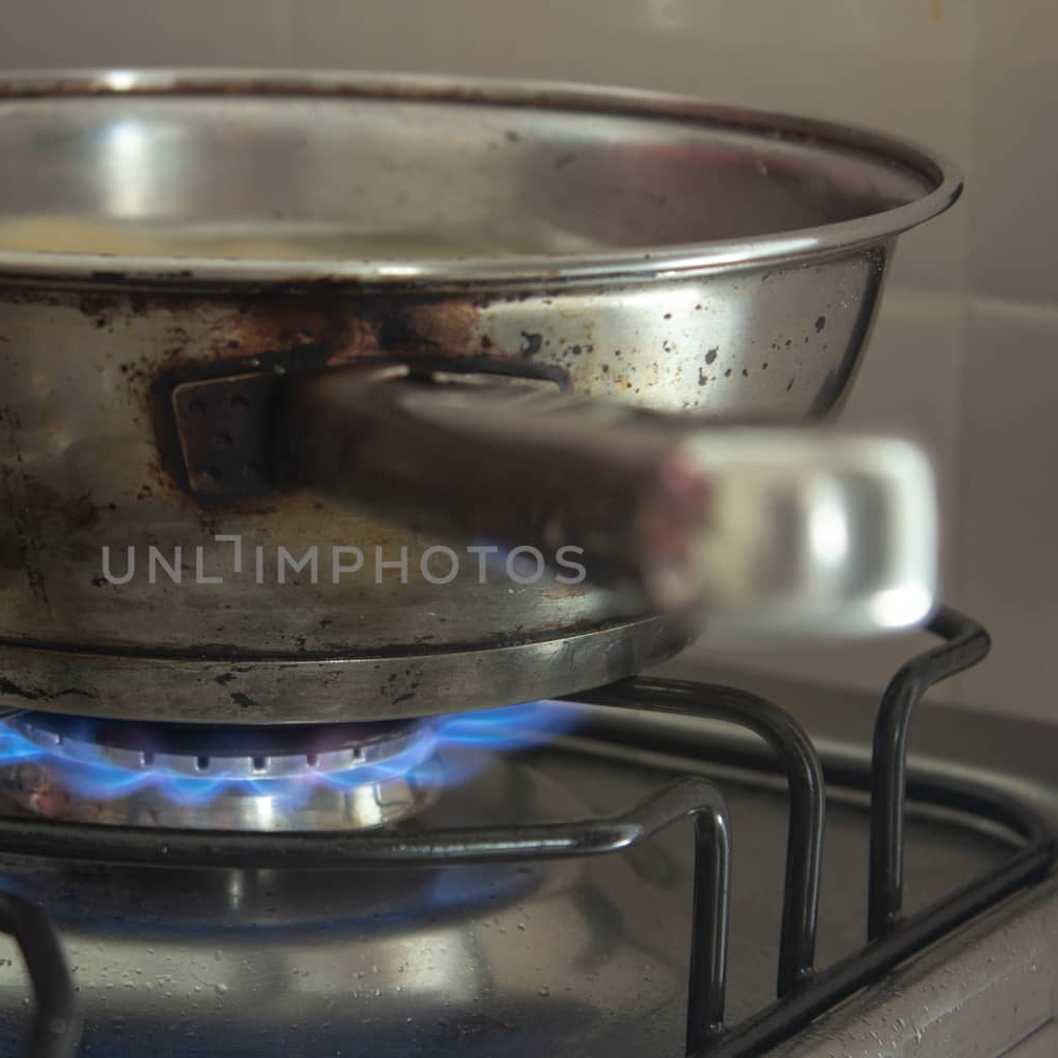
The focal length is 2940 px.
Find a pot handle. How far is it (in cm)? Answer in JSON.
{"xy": [630, 495], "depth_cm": 38.1}
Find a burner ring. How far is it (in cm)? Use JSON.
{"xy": [225, 773], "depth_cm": 55.8}
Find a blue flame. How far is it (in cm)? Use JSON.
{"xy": [112, 783], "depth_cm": 56.3}
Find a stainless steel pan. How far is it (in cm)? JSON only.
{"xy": [272, 373], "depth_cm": 45.2}
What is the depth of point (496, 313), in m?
0.455
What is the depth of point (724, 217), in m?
0.625
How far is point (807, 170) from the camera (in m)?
0.598
